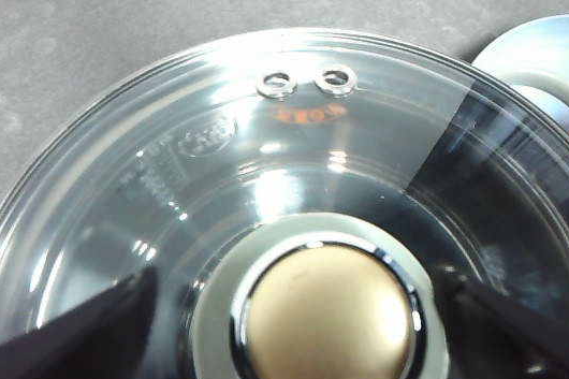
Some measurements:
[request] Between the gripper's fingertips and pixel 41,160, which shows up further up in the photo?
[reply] pixel 41,160
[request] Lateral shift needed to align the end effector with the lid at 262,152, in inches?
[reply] 0.6 inches left
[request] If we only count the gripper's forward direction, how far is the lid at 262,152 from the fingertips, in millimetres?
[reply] 90 millimetres
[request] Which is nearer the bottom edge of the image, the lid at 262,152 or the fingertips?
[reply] the fingertips
